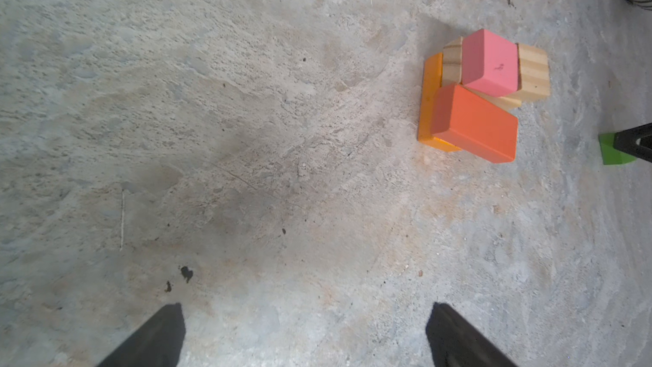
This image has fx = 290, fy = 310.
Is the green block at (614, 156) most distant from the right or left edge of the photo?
left
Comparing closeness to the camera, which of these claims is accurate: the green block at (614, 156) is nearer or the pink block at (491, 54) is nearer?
the pink block is nearer
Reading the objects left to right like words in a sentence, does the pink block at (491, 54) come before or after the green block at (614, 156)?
before
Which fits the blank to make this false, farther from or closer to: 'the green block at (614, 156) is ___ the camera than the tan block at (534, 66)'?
closer to
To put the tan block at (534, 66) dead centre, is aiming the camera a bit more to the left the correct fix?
no
